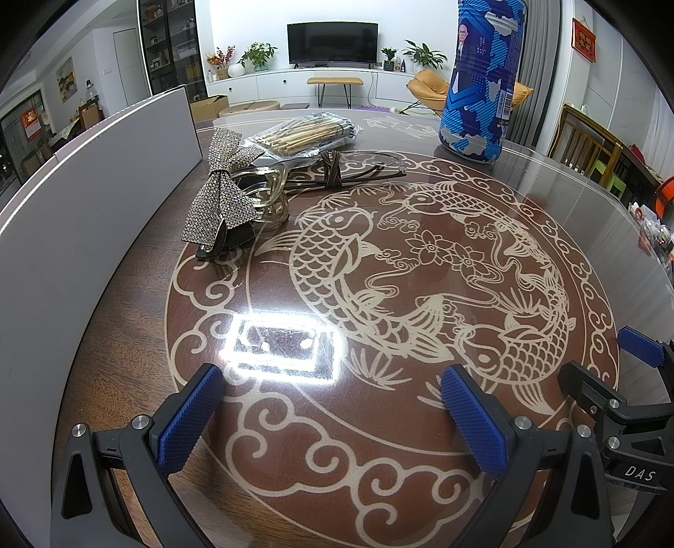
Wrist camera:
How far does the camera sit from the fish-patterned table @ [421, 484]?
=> 90 mm.
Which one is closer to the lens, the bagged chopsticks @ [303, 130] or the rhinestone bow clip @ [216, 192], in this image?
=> The rhinestone bow clip.
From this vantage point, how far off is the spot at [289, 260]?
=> 168 mm.
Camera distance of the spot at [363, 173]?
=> 227 mm.
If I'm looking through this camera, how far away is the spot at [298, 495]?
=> 89 mm.
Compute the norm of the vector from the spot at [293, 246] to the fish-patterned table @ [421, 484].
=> 163 mm.
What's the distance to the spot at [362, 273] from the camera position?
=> 162 mm.
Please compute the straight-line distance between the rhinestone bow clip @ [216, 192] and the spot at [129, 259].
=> 114 mm.
